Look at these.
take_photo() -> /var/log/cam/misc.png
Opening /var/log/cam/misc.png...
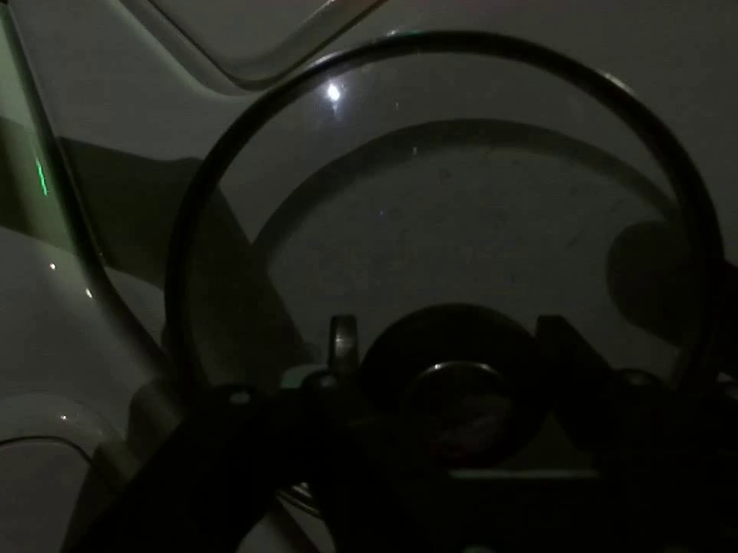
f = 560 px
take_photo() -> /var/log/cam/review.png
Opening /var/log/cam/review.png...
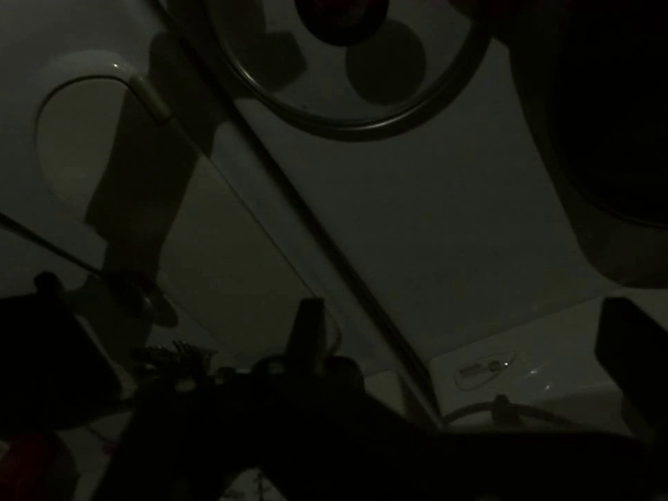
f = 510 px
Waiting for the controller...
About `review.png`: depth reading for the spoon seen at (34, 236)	18.4 in
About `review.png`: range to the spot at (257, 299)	19.0 in
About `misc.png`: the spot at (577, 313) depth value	8.7 in
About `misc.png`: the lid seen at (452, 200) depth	8.5 in
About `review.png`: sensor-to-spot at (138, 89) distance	14.8 in
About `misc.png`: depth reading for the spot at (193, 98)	8.6 in
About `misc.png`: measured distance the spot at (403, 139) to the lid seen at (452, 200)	1.2 in
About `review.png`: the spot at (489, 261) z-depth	17.5 in
